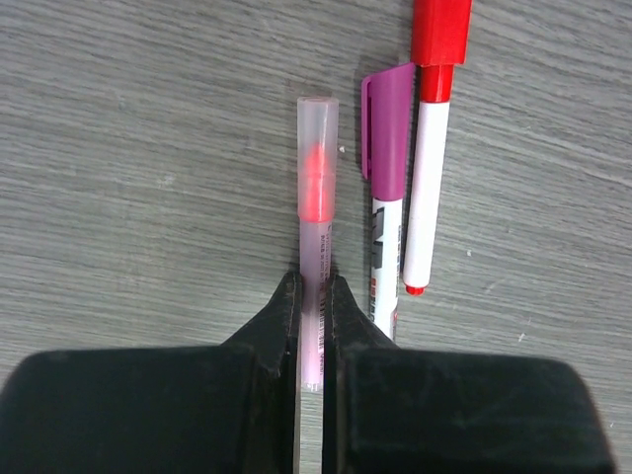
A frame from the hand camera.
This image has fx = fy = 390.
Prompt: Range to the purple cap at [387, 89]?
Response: About 11.2cm

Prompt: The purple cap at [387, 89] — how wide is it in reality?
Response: About 1.4cm

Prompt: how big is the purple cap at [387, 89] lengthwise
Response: About 3.9cm

